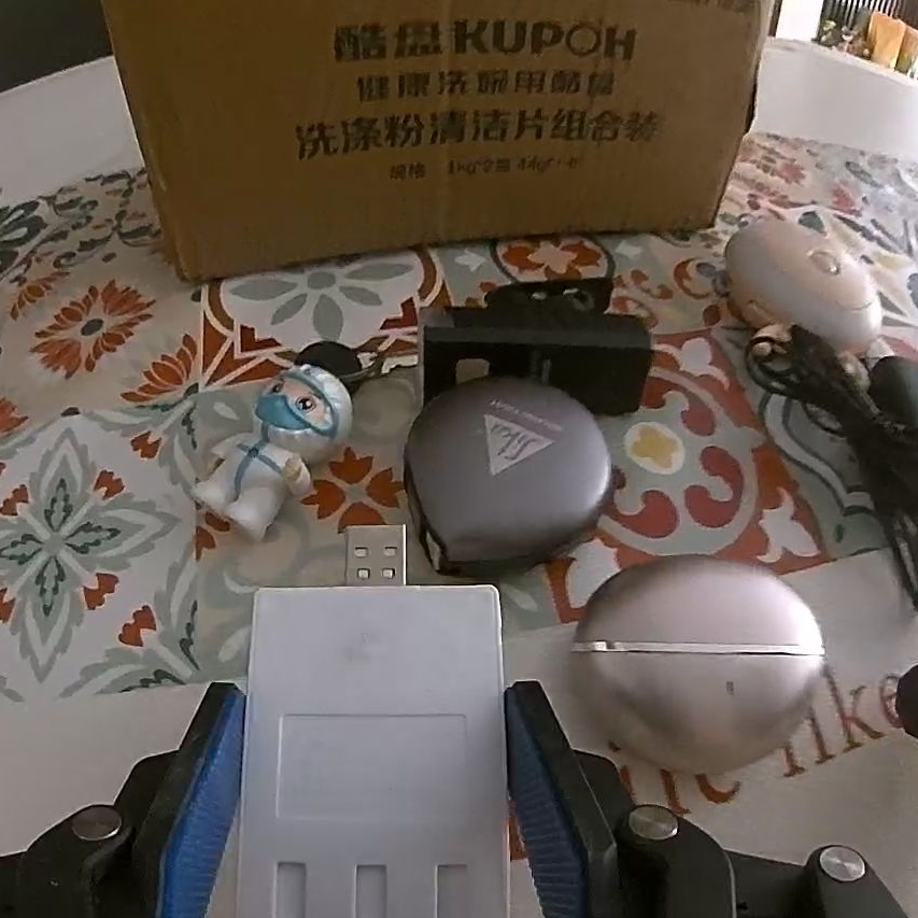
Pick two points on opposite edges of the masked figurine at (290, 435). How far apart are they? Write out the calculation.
True size: about 4.8 cm
Edges: (225, 517), (337, 377)
Apparent size = sqrt((337 - 225)^2 + (517 - 377)^2) = 179 px
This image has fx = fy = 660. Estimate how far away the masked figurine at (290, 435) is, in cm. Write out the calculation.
Depth = focal length * true size / apparent size = 660 * 4.8 / 179 = 17.7 cm
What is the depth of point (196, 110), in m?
0.173
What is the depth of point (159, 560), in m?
0.181
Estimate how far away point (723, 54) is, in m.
0.168
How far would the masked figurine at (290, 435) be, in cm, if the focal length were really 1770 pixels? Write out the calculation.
Depth = focal length * true size / apparent size = 1770 * 4.8 / 179 = 47.5 cm
